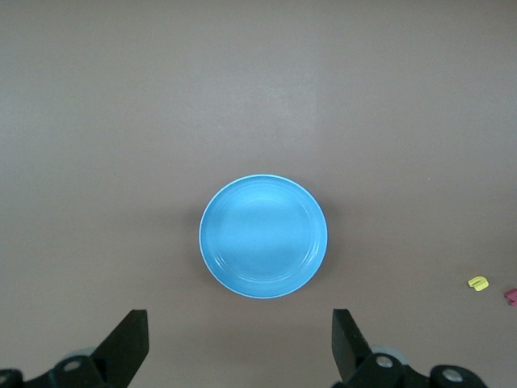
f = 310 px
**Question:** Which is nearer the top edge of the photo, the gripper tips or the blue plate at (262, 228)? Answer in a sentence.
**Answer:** The blue plate at (262, 228) is closer to the top edge than the gripper tips.

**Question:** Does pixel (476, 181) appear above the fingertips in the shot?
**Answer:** Yes.

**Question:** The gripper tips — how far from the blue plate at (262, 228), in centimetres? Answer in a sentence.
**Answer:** The distance from the fingertips to the blue plate at (262, 228) is 33.9 cm.

